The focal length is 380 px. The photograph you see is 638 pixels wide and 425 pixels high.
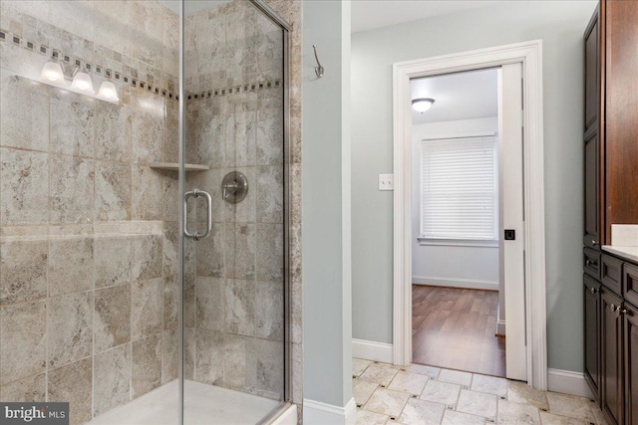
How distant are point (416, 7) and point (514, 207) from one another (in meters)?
1.49

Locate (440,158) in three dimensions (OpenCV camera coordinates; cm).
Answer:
(184, -82, 579)

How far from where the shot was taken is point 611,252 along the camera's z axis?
5.52ft

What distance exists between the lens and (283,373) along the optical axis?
6.37 feet

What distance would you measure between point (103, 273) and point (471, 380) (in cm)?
227

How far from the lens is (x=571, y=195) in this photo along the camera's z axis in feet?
7.48

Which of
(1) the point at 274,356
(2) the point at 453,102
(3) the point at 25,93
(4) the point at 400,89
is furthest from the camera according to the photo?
(2) the point at 453,102

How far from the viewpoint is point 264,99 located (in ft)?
6.07

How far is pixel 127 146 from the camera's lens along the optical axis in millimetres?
2025

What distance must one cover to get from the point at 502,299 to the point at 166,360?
2874 millimetres

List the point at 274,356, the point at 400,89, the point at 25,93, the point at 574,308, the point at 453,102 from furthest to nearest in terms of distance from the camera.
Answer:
1. the point at 453,102
2. the point at 400,89
3. the point at 574,308
4. the point at 274,356
5. the point at 25,93

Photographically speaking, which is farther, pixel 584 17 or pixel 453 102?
pixel 453 102

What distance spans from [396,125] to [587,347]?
1.78m

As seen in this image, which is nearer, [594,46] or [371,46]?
[594,46]

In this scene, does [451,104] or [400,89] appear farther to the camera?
[451,104]

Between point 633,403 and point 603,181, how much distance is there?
3.26ft

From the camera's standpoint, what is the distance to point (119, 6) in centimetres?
199

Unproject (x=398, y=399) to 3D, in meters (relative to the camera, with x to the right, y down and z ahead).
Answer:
(0.46, 1.08, 2.21)

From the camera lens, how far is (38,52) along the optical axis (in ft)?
5.28

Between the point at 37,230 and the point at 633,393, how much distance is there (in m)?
2.47

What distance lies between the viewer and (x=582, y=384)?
223 centimetres

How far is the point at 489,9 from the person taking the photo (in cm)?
251

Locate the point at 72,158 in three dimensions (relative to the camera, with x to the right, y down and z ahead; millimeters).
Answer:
(-1130, -247, 1749)
